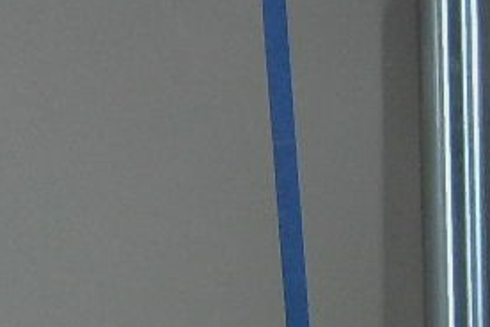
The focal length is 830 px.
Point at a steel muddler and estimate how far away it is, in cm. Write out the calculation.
Pixel: (458, 226)
Edge pixels: (423, 212), (489, 212)
Apparent size = 489 − 423 = 66 px
Actual size ≈ 2.6 cm
Depth = focal length × actual size ÷ apparent size = 830 × 2.6 ÷ 66 = 32.7 cm
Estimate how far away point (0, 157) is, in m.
0.349
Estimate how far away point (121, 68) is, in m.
0.347
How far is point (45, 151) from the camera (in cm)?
34.9
